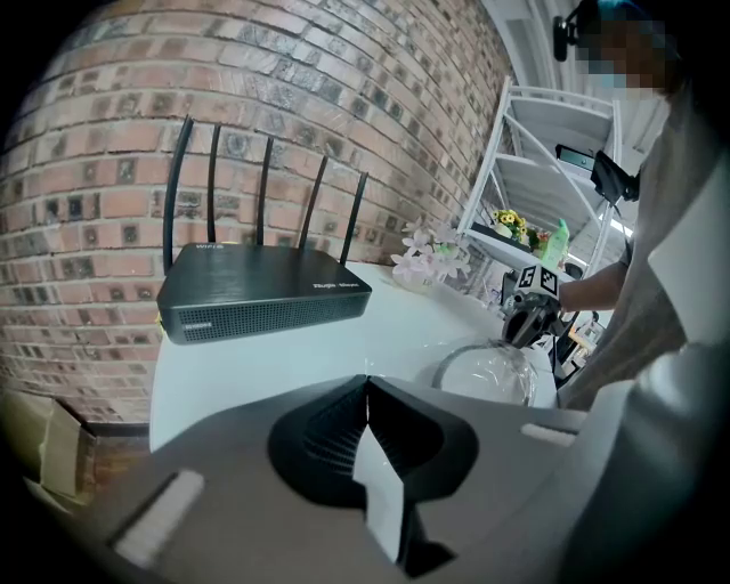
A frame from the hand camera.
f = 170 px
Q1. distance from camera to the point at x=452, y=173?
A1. 58.5 cm

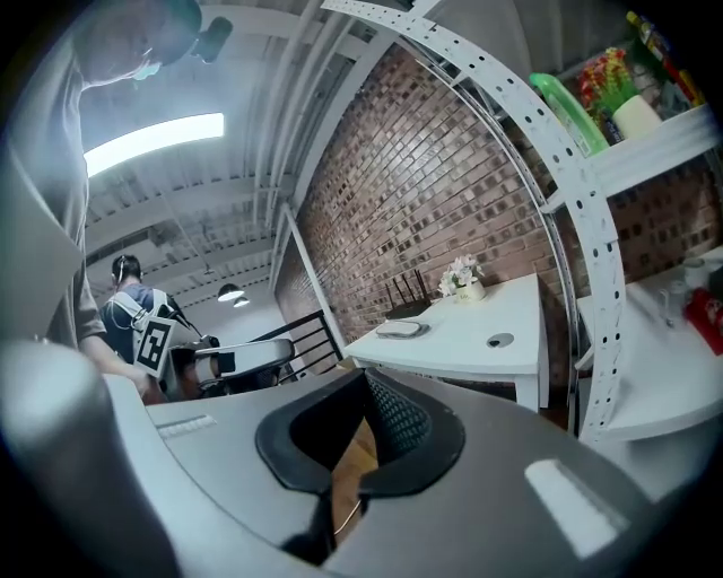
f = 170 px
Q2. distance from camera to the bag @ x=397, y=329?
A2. 71.6 cm

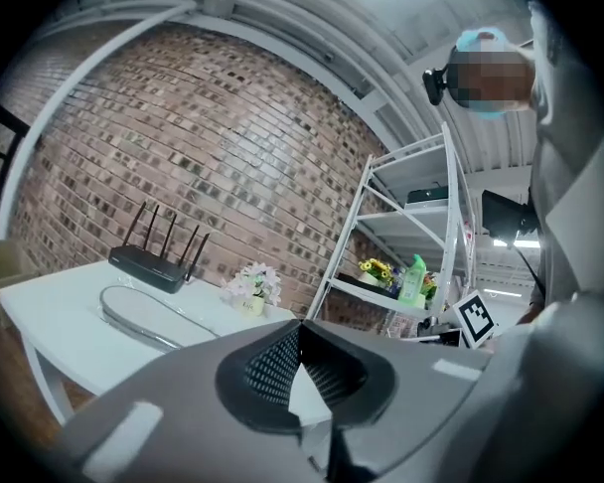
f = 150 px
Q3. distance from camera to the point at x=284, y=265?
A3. 78.9 cm

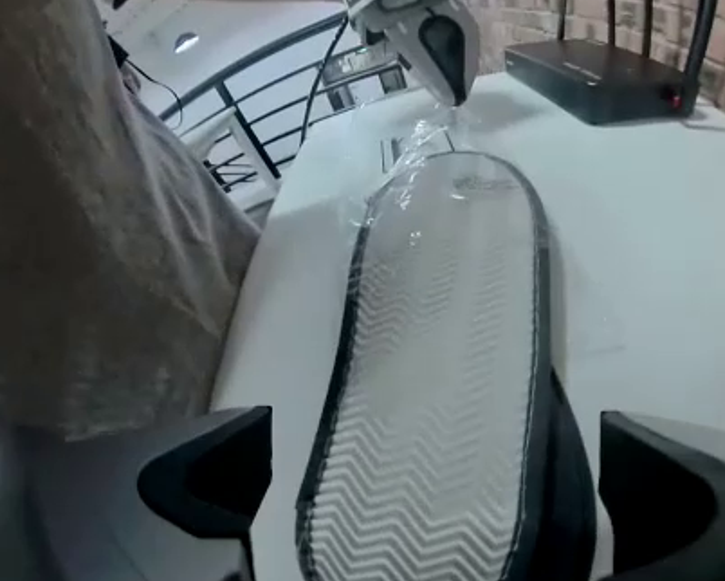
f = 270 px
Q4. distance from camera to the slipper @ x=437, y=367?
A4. 13.6 cm

